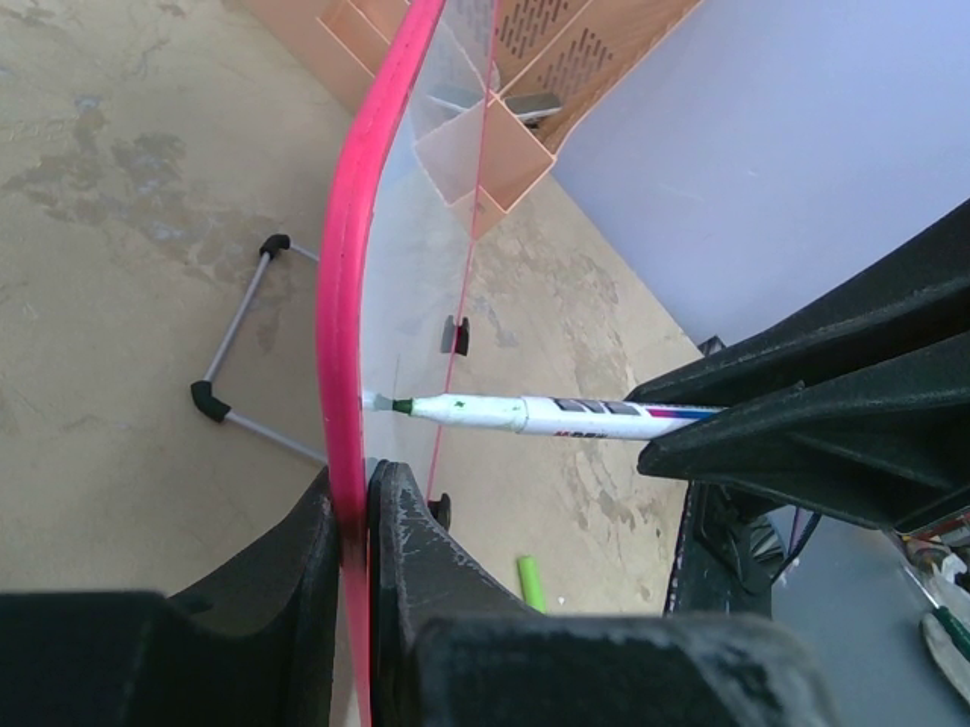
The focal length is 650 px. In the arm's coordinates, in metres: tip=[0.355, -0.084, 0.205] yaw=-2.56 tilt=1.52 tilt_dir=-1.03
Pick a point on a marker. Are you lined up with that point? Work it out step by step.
Marker: pixel (525, 415)
Going straight down, the gripper lands at: (120, 664)
Offset right in the picture ≈ 0.036 m
Offset up in the picture ≈ 0.023 m
Picture right, in the arm's axes = (cos(yaw), sin(yaw)) = (cos(-2.56), sin(-2.56)) = (-0.836, -0.549)
Picture up, in the arm's axes = (-sin(yaw), cos(yaw)) = (0.549, -0.836)
Move = offset right × picture right + offset up × picture up = 0.036 × (-0.836, -0.549) + 0.023 × (0.549, -0.836) = (-0.017, -0.039) m
Goal = tip + move = (0.355, -0.084) + (-0.017, -0.039) = (0.338, -0.123) m
Distance to move = √((-0.017)² + (-0.039)²) = 0.043 m
Lined up (within 0.02 m)? 0.043 ≥ 0.02, so no
